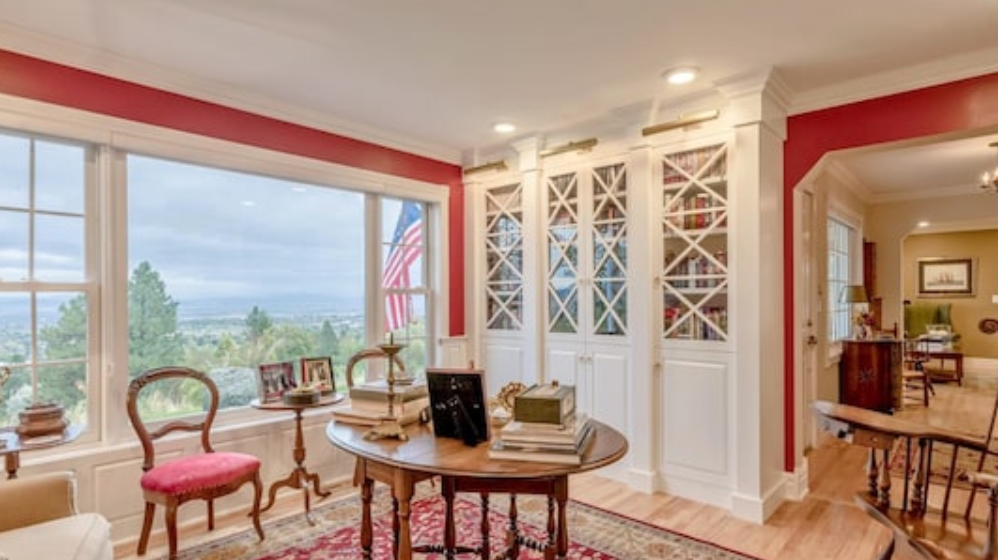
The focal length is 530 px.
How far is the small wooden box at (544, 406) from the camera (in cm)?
162.6
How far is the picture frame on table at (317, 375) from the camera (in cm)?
334.0
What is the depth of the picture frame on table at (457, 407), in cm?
173.1
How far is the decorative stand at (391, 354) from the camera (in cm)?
183.4
